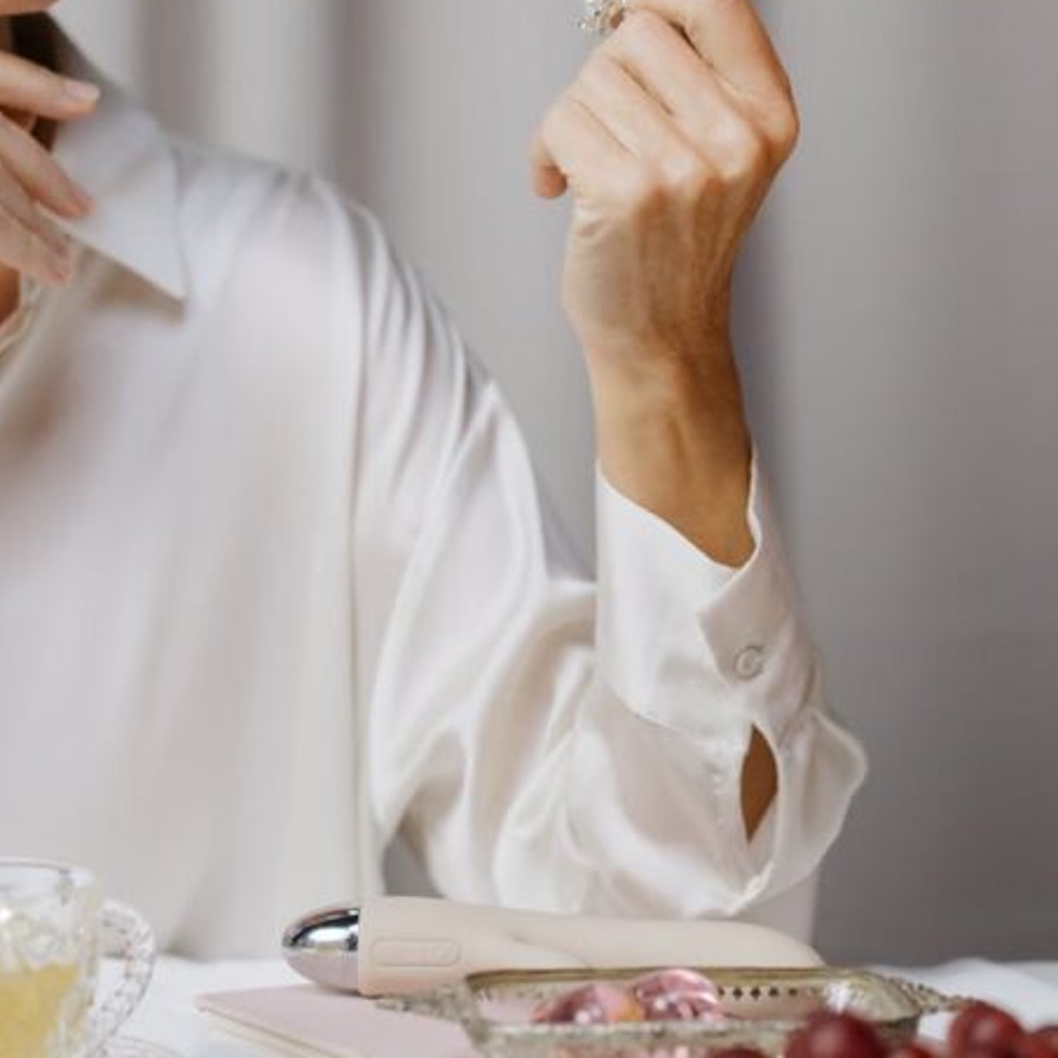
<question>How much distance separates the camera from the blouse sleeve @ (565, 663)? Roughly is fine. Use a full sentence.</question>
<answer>The blouse sleeve @ (565, 663) lies at roughly 151 centimeters from the camera.</answer>
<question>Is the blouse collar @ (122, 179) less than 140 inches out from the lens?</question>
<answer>Yes.</answer>
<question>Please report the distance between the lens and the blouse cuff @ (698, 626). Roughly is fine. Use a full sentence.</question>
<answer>The z-distance from the camera to the blouse cuff @ (698, 626) is 137 centimeters.</answer>
